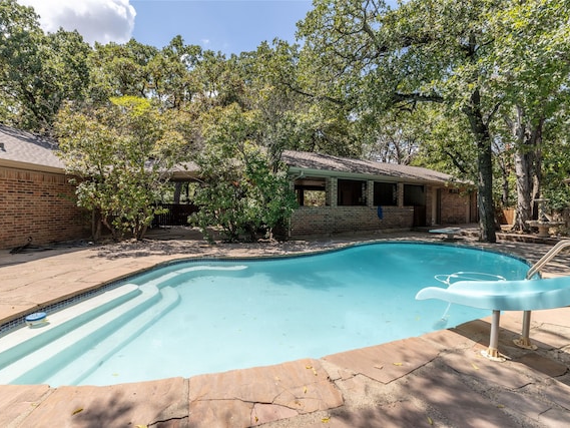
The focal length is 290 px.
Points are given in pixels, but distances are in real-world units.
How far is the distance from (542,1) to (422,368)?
805 centimetres

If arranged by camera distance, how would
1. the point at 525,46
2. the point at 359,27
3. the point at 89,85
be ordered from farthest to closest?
the point at 89,85
the point at 359,27
the point at 525,46

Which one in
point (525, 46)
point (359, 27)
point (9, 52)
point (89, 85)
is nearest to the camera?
point (525, 46)

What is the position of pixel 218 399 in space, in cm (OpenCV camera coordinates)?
(-46, 128, 203)

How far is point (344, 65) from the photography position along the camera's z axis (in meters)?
11.3

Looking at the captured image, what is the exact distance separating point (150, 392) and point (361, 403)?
1.49 m

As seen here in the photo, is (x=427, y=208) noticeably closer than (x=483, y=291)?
No

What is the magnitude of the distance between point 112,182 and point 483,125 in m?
13.1

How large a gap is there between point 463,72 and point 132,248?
35.7 ft

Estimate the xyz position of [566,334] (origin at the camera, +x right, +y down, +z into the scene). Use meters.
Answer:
(3.00, 1.29, 3.28)

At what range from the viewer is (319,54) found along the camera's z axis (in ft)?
36.7

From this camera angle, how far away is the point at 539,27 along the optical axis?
6.64m

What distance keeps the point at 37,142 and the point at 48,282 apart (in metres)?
8.25

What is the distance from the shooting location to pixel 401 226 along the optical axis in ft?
53.2

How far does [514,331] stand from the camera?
3.29 m

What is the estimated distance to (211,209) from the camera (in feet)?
32.9

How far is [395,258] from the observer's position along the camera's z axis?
10.1 m

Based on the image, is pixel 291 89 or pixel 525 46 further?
pixel 291 89

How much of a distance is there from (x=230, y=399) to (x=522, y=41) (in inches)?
350

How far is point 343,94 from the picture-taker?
1143 centimetres

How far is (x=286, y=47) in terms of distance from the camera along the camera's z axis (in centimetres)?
1225

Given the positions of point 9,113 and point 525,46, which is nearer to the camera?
point 525,46

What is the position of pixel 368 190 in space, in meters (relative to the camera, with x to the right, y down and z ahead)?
(4.14, -1.16, 14.96)
